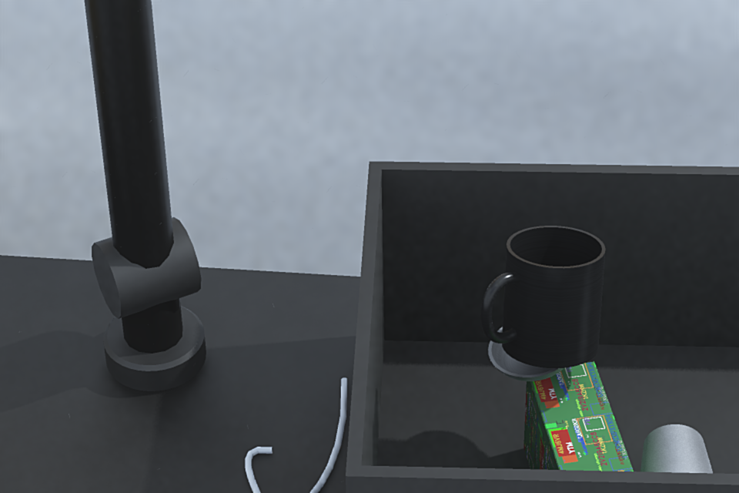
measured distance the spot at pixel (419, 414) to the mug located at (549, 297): 25 cm
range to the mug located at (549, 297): 187 cm
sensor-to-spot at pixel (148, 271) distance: 202 cm
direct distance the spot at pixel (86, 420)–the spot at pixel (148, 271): 17 cm
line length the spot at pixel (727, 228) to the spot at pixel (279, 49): 60 cm
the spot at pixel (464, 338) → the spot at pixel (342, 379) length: 13 cm
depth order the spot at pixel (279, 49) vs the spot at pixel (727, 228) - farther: the spot at pixel (279, 49)
